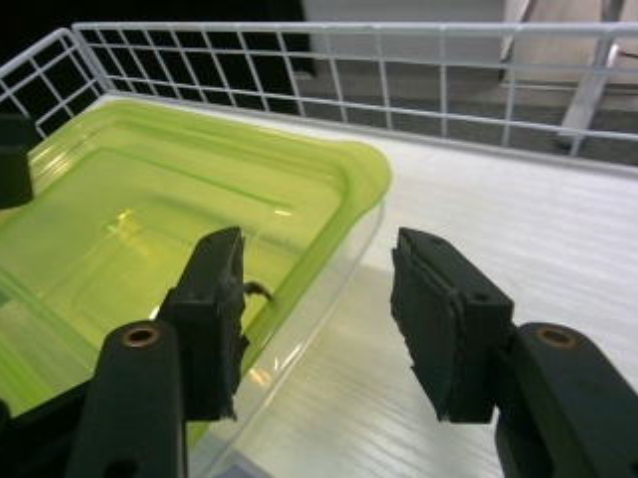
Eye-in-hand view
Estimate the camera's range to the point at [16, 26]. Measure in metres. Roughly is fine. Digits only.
0.82
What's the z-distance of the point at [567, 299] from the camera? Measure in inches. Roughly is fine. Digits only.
6
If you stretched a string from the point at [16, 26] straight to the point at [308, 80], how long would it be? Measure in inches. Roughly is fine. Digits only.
50
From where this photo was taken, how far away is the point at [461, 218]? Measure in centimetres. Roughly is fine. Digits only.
17
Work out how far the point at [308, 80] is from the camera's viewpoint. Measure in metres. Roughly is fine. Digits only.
1.92
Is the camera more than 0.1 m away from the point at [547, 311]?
yes
